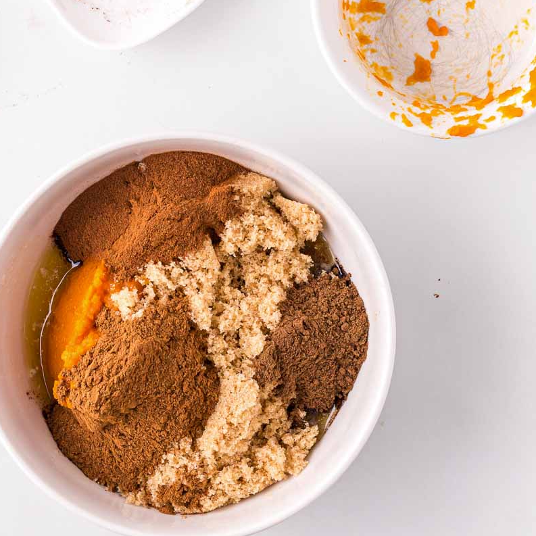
Looking through the camera, the ground cinnamon @ (149,209) is about 18.8 inches away.
The estimated depth of pixel (441,86) from the camera is 20.3 inches.
Pixel (280,39) has a depth from the camera of 20.6 inches.
